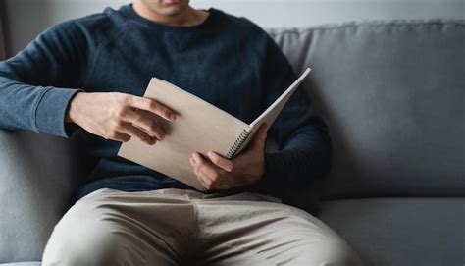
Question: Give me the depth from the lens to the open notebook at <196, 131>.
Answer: 1.62 m

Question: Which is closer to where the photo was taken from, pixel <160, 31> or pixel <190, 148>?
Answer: pixel <190, 148>

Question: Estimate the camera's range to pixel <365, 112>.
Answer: 2.04 m

